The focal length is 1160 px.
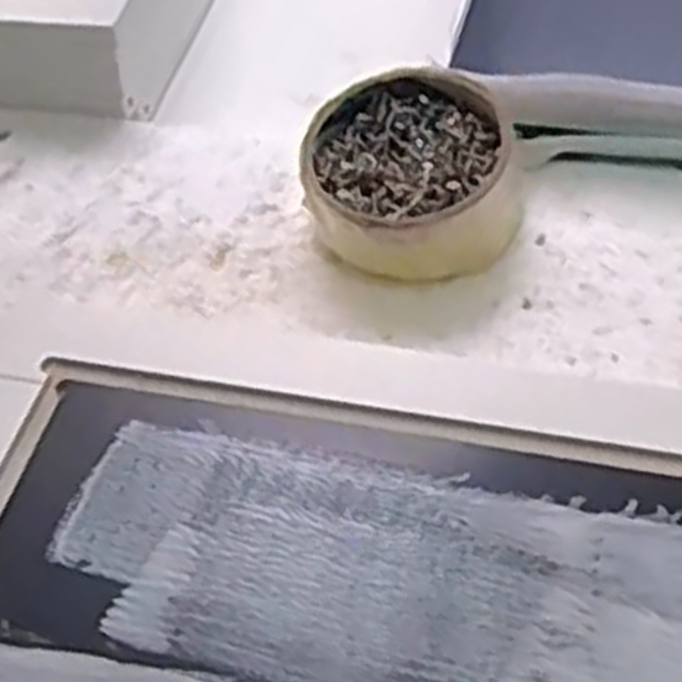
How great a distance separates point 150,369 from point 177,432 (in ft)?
0.11

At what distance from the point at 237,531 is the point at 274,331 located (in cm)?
9.3

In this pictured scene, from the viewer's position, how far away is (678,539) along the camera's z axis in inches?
14.33

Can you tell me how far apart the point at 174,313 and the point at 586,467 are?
179mm

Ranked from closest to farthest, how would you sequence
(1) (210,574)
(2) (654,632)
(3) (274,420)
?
1. (2) (654,632)
2. (1) (210,574)
3. (3) (274,420)

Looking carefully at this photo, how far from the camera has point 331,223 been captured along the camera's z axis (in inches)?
17.64

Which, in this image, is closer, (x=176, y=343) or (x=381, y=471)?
(x=381, y=471)

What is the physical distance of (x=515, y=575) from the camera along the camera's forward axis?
1.187 ft

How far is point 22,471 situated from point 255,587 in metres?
0.10

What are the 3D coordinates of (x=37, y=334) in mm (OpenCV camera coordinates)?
(-118, -2, 460)

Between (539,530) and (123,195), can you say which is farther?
(123,195)

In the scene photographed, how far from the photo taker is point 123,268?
19.34 inches

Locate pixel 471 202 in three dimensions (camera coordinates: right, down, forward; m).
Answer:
(0.050, -0.053, 0.443)

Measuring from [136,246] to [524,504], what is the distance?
210 millimetres

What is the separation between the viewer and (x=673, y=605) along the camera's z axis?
350 millimetres

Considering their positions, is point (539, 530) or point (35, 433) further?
point (35, 433)

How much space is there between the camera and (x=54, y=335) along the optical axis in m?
0.46

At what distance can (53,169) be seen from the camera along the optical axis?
0.53 metres

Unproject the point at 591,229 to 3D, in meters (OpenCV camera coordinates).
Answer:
(0.103, -0.046, 0.471)

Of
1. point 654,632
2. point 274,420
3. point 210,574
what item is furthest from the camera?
point 274,420

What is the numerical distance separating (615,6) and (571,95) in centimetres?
51.4

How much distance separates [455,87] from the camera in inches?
18.75

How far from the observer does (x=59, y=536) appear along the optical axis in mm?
395
